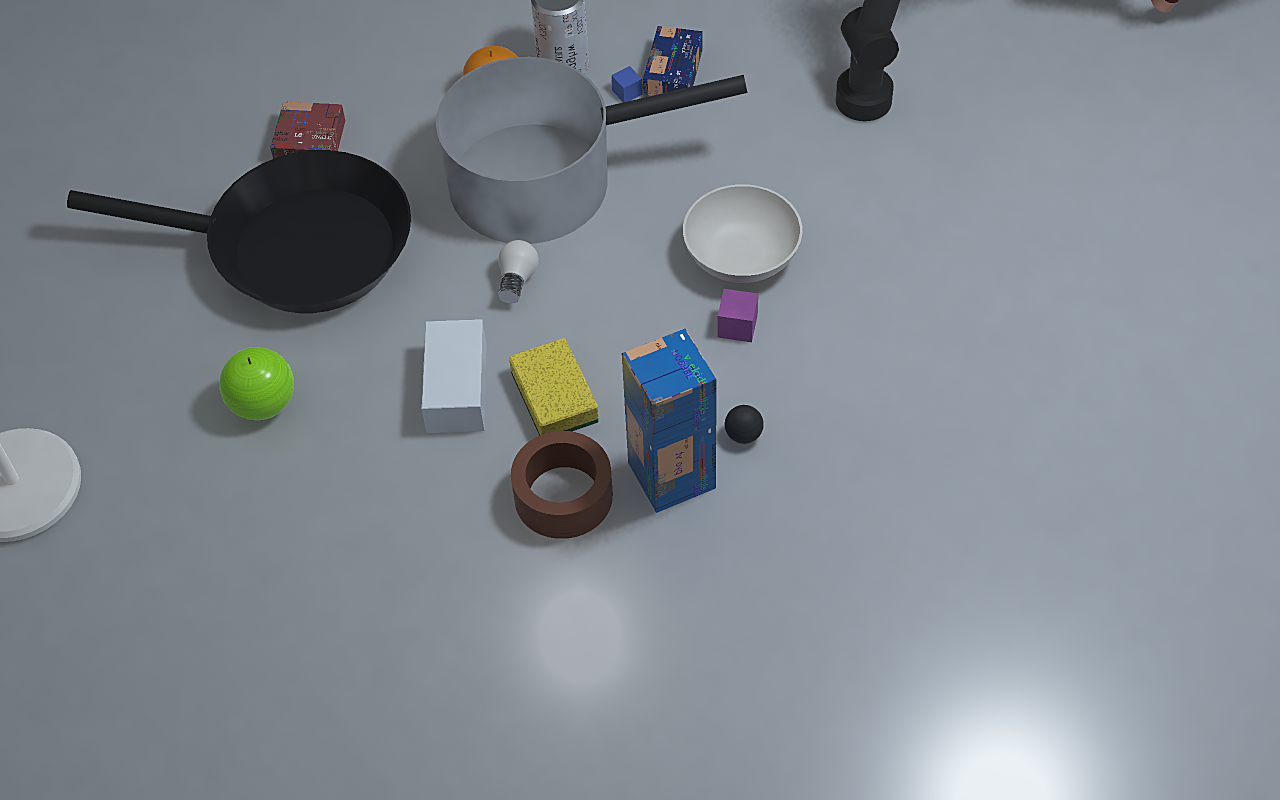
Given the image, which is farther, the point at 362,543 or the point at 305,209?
the point at 305,209

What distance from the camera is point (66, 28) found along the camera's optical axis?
2.534m

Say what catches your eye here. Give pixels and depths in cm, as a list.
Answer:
- bowl [742,232]: 229.3 cm
- sponge [554,388]: 213.5 cm

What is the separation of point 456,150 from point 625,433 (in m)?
0.458

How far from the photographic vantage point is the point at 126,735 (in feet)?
6.362

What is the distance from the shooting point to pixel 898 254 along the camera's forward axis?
227.3 cm

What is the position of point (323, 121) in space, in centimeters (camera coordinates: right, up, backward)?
(-39.1, 34.4, -238.1)

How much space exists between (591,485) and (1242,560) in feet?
2.272

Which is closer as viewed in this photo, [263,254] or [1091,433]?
[1091,433]

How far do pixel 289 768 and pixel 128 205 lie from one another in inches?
29.03

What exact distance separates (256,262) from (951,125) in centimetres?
86.6

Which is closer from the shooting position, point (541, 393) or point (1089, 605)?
point (1089, 605)

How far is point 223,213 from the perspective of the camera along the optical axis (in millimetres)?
2293

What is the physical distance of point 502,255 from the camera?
223.8 cm

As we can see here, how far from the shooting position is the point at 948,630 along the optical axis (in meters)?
1.982

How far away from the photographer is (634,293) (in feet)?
7.381

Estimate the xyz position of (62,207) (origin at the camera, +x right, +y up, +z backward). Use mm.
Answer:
(-705, 235, -2352)

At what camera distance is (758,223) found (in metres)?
2.293
